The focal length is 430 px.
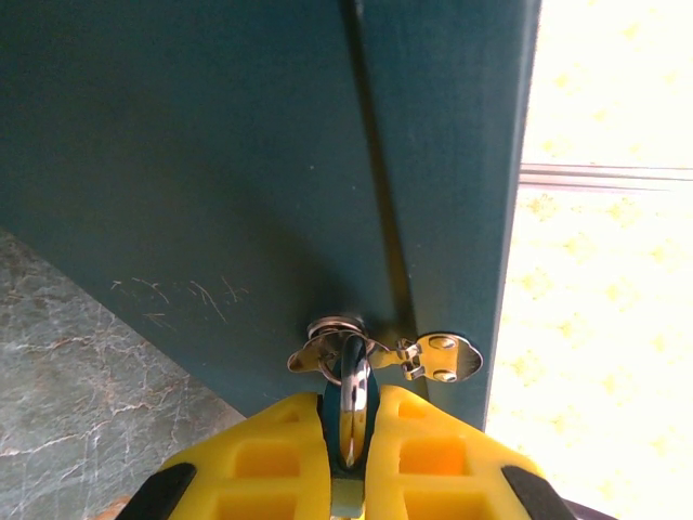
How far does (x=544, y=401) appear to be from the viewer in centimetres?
63.1

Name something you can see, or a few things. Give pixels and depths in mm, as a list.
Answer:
- tiny teal-headed key (352, 407): 79 mm

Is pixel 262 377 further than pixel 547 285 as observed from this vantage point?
No

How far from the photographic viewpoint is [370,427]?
0.078 m

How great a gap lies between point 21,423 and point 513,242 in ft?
2.447

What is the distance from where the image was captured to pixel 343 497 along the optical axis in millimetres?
78

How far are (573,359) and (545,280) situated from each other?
132 millimetres

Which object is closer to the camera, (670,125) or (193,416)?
(193,416)

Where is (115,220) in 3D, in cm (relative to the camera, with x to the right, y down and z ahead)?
(-4.2, -0.8, 8.0)

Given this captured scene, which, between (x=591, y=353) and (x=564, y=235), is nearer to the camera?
(x=591, y=353)

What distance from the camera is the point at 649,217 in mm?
687

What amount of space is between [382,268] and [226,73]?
3.9 cm

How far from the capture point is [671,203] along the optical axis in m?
0.684

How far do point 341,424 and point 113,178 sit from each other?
0.059m

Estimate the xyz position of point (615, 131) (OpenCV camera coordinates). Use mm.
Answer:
(416, -196, 640)

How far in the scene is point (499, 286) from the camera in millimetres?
70

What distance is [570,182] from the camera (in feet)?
2.395

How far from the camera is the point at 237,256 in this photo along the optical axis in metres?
0.081
